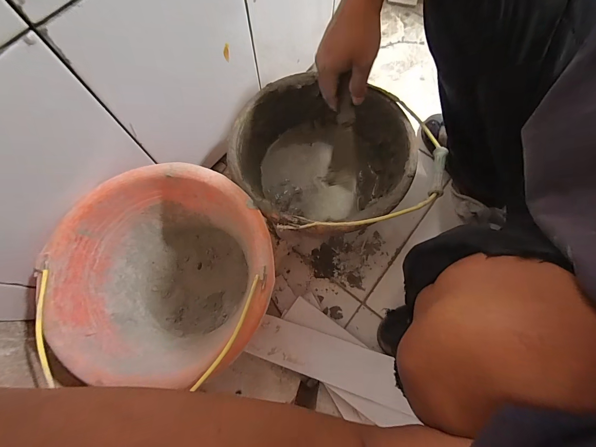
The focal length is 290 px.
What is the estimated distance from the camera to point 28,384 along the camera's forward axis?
0.365 metres

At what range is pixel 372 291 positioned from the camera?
55.4 cm

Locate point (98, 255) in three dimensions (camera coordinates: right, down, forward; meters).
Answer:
(-0.297, 0.048, 0.428)

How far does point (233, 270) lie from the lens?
536mm

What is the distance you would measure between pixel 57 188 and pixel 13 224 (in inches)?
2.81

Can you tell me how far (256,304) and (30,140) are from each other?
397 mm

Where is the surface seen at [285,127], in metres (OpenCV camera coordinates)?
(-0.022, -0.177, 0.533)

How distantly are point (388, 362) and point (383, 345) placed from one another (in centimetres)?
2.8

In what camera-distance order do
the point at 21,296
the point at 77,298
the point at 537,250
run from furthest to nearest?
the point at 21,296
the point at 77,298
the point at 537,250

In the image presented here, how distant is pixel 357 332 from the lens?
0.537m

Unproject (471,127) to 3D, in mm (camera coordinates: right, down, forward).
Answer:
(283, -156, 471)

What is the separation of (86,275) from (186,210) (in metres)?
0.168

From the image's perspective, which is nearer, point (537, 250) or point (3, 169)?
point (537, 250)

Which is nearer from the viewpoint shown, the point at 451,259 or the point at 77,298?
the point at 451,259

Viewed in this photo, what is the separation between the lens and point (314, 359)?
1.575 ft

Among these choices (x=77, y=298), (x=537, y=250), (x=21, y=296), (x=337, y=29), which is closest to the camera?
(x=537, y=250)

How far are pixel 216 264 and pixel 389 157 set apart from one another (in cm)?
36.8

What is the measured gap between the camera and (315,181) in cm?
51.8

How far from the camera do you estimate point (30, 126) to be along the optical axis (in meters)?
0.403

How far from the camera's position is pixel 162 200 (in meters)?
0.455

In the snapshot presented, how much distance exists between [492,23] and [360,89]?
167 mm

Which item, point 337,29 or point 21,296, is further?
point 21,296

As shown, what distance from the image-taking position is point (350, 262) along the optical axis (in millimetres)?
571
